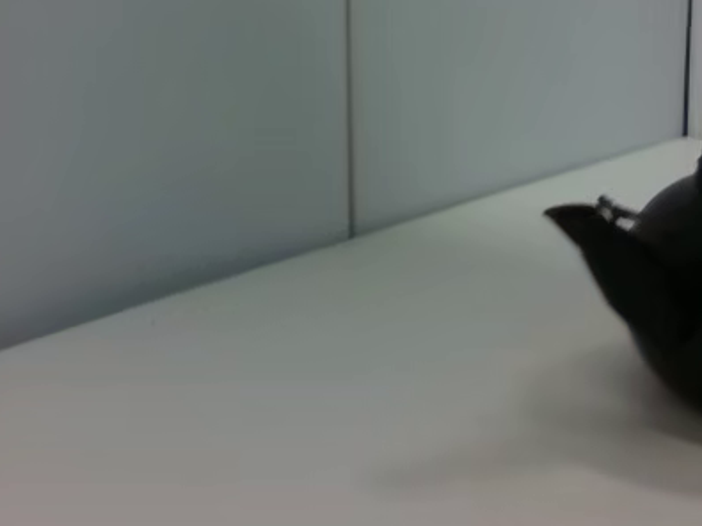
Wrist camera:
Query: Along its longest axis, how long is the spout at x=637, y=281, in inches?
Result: 2.6 inches end to end.
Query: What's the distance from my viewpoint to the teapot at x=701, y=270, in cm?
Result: 38.5 centimetres.
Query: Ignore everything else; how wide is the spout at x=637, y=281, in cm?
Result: I'd put it at 2.3 centimetres.
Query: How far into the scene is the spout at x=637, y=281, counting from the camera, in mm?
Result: 382 millimetres or so.
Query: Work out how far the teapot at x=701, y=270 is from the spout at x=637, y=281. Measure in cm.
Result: Somewhere around 2.4 centimetres.
